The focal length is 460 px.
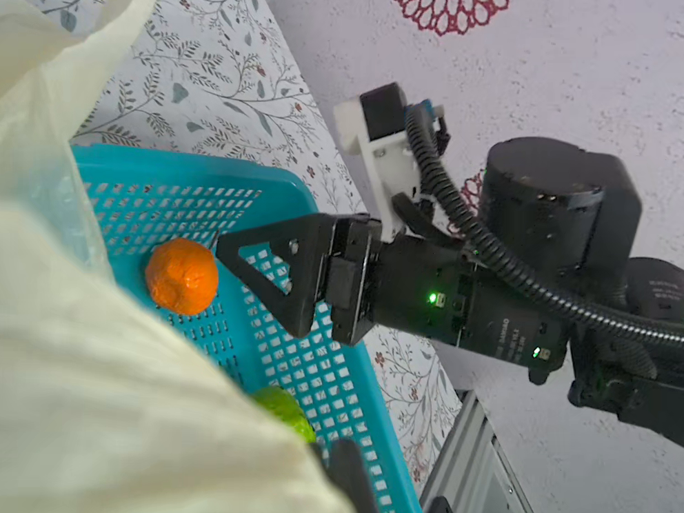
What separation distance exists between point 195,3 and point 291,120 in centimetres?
18.2

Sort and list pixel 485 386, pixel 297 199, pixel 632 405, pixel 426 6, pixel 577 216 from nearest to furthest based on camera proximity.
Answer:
pixel 577 216
pixel 632 405
pixel 297 199
pixel 426 6
pixel 485 386

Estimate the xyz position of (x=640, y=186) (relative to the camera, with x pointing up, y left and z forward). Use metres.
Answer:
(0.087, -0.383, 0.591)

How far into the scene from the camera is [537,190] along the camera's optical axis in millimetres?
205

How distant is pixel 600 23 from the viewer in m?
0.564

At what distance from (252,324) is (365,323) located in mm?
190

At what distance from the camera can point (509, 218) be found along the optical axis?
0.220 meters

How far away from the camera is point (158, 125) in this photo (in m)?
0.440

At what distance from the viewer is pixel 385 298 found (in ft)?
0.914

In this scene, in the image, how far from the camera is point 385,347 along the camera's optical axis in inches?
24.33

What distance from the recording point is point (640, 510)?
27.03 inches

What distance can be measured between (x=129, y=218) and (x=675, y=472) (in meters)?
0.738

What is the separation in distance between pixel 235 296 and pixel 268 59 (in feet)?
1.175

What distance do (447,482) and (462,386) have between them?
0.186 m

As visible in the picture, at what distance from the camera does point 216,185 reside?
13.00 inches

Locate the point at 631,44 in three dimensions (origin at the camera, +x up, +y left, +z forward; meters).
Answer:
(0.249, -0.361, 0.555)

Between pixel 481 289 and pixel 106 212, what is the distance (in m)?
0.238

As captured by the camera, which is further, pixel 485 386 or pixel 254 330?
pixel 485 386

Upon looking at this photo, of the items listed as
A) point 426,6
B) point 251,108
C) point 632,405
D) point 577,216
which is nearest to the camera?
point 577,216

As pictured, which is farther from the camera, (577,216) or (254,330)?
(254,330)

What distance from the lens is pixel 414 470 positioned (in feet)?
1.876

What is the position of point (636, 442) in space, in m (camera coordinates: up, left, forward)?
(-0.233, -0.401, 0.665)

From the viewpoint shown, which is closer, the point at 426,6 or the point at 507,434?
the point at 426,6
